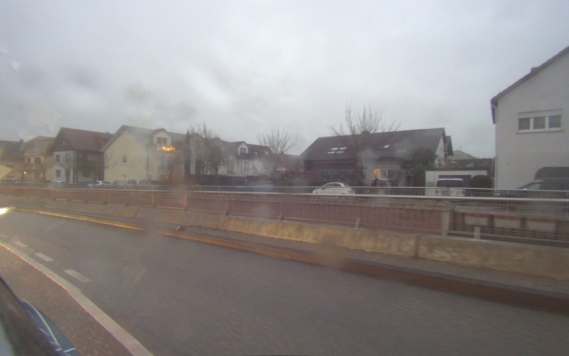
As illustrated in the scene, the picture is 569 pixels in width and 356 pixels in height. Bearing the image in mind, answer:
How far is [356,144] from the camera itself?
15491 millimetres

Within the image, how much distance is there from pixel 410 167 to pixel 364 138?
15879 mm

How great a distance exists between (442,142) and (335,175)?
13690 mm

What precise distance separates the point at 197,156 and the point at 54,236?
1262 inches

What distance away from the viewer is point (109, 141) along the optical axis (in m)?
55.2

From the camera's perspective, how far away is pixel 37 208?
16509mm

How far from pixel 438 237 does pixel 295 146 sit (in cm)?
1068

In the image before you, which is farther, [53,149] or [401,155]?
[53,149]

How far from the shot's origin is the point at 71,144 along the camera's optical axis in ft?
167

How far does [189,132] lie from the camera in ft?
133

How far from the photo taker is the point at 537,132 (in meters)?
18.7

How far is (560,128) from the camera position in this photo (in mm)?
18141

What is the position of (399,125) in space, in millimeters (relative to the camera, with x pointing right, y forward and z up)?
(6532, 16148, 2755)

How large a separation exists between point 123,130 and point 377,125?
40.3 metres

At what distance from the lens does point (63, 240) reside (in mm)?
7718

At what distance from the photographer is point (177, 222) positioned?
9452 mm

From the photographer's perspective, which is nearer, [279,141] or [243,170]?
[279,141]

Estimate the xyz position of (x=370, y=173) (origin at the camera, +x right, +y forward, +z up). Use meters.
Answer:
(10.89, 35.63, 0.37)

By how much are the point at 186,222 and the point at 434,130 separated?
35.3 meters

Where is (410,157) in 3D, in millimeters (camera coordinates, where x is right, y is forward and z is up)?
(12806, 29082, 1916)

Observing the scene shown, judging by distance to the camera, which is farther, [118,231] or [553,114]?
[553,114]

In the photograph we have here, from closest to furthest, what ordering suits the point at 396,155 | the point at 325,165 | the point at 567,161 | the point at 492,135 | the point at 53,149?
1. the point at 567,161
2. the point at 492,135
3. the point at 396,155
4. the point at 325,165
5. the point at 53,149

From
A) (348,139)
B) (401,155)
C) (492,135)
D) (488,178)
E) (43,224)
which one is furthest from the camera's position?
(401,155)
